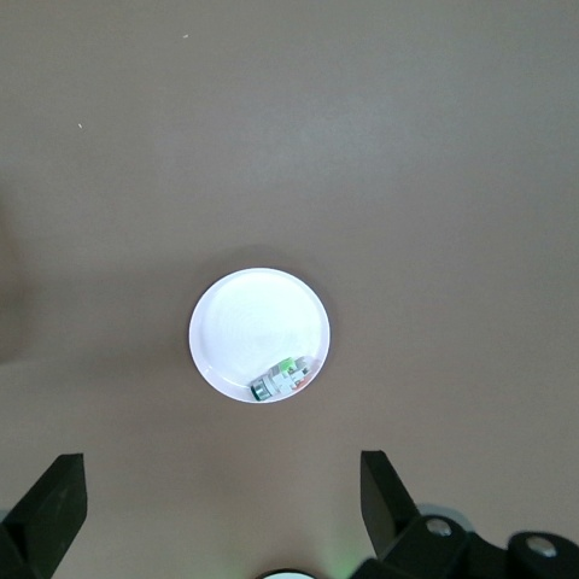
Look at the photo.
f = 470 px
Can you estimate how wide the white plate actually is (millimeters)? Leave out the unit.
=> 186
How far off is the white plate from whoever took this picture (millimeters)? Leave out the unit.
=> 622
